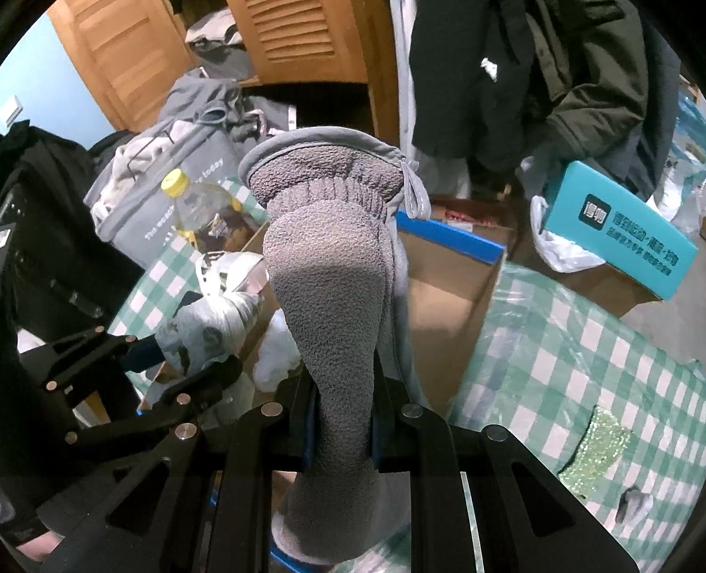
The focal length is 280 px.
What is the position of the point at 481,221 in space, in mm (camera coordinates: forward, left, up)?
(640, -323, 163)

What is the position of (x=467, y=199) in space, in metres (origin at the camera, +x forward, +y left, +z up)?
(0.699, -0.316, 0.239)

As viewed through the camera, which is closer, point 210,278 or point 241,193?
point 210,278

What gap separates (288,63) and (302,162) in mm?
715

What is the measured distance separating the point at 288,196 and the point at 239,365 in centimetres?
10.1

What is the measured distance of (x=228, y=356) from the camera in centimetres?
14.3

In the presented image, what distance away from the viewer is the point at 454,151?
1.459 feet

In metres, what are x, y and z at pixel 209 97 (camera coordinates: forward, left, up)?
(0.576, 0.397, 0.533)

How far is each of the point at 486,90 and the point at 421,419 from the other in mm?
513

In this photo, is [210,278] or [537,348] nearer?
[210,278]

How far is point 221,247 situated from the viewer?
0.289 meters

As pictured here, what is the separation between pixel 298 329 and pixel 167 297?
0.415 m

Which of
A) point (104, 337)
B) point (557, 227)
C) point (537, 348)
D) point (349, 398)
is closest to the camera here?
point (349, 398)

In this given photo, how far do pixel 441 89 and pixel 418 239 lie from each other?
321mm

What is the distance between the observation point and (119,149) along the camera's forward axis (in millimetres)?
378

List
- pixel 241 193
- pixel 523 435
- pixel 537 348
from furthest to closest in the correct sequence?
pixel 241 193
pixel 537 348
pixel 523 435

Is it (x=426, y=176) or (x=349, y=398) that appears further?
(x=426, y=176)

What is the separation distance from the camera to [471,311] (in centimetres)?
29.8

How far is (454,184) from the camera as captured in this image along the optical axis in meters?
0.706

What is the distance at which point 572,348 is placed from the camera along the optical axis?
0.249 metres

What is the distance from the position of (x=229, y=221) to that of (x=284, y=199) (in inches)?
8.24

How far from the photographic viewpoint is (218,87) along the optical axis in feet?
1.894

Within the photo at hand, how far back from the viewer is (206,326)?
134 millimetres
